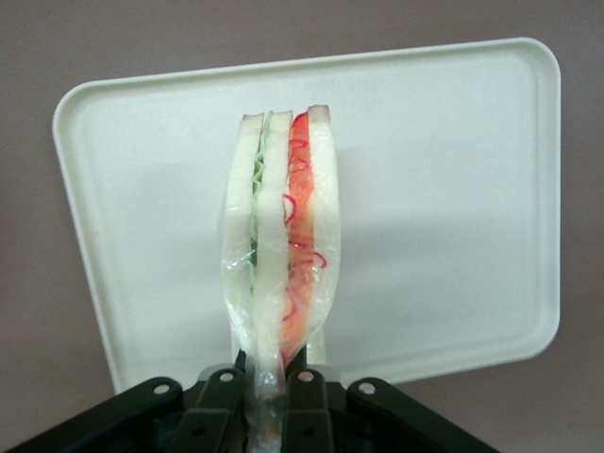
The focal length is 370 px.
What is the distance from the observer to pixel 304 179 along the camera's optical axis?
0.451 feet

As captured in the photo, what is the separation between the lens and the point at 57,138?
0.258 meters

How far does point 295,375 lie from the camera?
11.9cm

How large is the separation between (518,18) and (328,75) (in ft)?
0.507

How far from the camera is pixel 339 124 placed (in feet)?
0.917

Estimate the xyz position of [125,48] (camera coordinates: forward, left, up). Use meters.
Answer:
(0.257, 0.126, 0.129)

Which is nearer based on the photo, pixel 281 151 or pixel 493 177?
pixel 281 151

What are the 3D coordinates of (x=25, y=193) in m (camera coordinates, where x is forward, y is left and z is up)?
(0.267, 0.205, 0.028)

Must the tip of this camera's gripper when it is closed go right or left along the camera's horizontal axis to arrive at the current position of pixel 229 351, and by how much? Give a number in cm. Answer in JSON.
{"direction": "left", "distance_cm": 5.0}

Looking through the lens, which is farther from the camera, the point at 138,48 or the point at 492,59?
the point at 492,59

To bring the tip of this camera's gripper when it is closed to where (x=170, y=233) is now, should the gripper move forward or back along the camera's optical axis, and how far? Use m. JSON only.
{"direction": "forward", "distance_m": 0.117}

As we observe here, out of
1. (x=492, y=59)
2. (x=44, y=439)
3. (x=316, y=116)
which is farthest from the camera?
(x=492, y=59)

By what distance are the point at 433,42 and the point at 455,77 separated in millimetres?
31

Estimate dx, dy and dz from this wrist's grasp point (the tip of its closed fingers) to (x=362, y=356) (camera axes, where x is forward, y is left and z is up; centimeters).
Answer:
(15.2, -6.3, -5.6)

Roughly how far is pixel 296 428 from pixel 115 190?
0.242 metres

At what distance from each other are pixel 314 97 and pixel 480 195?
157 millimetres

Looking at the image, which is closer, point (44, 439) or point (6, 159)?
point (44, 439)

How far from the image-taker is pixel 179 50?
26.1cm

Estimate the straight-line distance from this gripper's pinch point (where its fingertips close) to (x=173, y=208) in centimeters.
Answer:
16.0

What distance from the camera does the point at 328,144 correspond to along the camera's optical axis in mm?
146

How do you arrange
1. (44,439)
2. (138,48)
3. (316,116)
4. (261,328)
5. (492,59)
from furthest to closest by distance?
(492,59), (138,48), (316,116), (261,328), (44,439)

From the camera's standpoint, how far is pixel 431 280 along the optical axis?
12.24 inches

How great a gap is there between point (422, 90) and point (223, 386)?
10.15 inches

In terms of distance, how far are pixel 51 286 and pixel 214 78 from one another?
0.202 m

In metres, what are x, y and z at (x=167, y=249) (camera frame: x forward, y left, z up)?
(0.282, 0.106, -0.014)

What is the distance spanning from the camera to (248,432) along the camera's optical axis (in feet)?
0.403

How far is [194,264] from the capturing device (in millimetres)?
286
